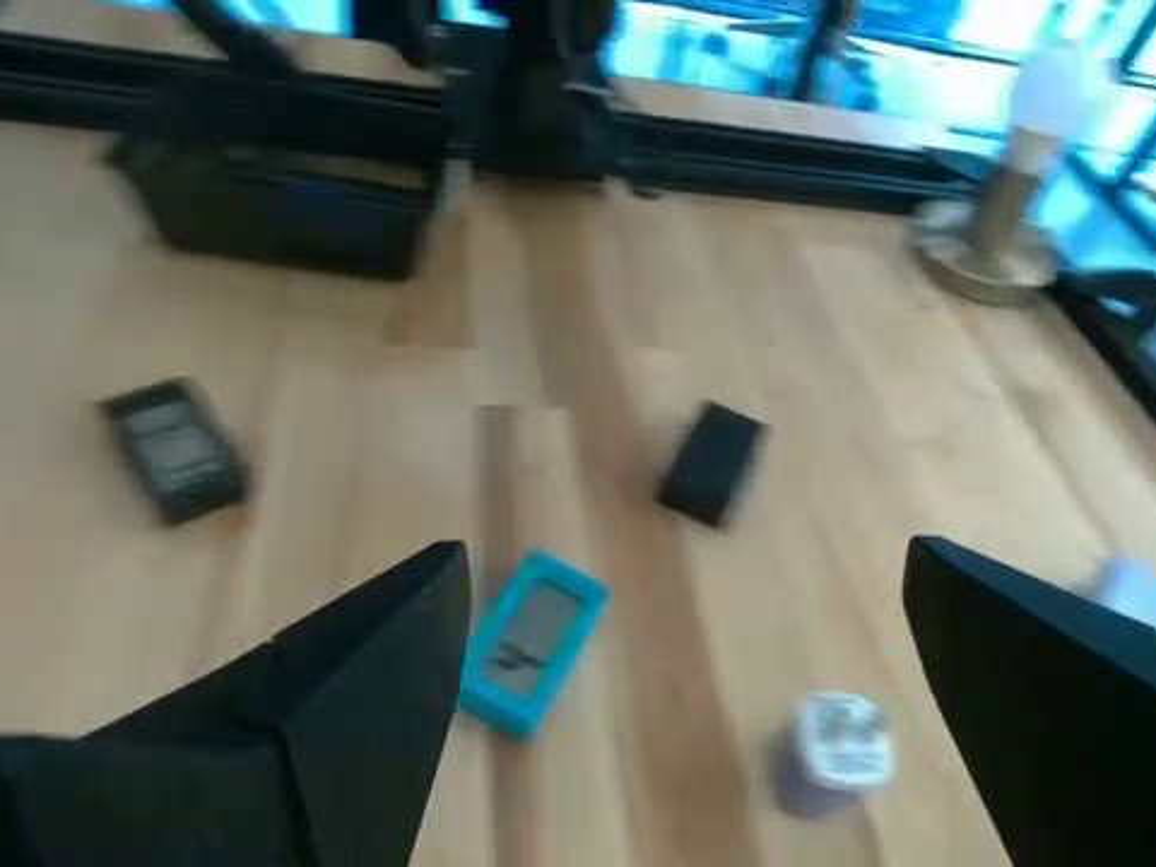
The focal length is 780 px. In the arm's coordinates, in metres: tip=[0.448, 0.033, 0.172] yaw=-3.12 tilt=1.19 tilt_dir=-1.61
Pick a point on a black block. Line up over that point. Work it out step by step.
Black block: pixel (706, 473)
Where the gripper would land: below the image
Gap right in the image ≈ 0.048 m
Gap up in the image ≈ 0.178 m
Image right, in the arm's axes = (cos(yaw), sin(yaw)) = (cos(-3.12), sin(-3.12)) = (-1.000, -0.022)
Image up, in the arm's axes = (-sin(yaw), cos(yaw)) = (0.022, -1.000)
Move = gap right × image right + gap up × image up = 0.048 × (-1.000, -0.022) + 0.178 × (0.022, -1.000) = (-0.044, -0.179) m
Goal = tip + move = (0.448, 0.033) + (-0.044, -0.179) = (0.404, -0.146) m
Length of the move = √((-0.044)² + (-0.179)²) = 0.184 m
Lined up to begin with (within 0.02 m)? 0.184 ≥ 0.02, so no
